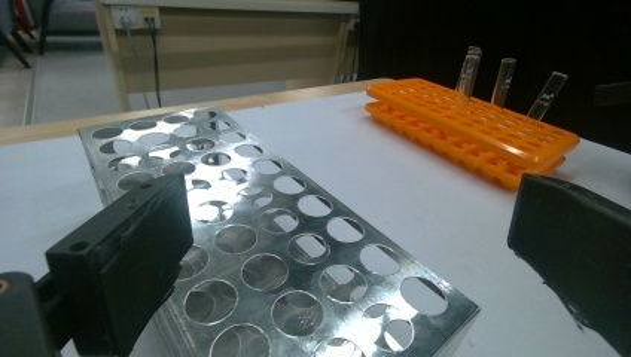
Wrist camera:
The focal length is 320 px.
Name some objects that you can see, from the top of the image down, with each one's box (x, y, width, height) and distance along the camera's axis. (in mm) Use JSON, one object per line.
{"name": "clear glass test tube", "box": [457, 55, 24, 51], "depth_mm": 423}
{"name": "clear glass test tube", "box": [491, 58, 25, 51], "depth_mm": 391}
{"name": "orange plastic test tube rack", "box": [366, 79, 213, 111], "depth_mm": 336}

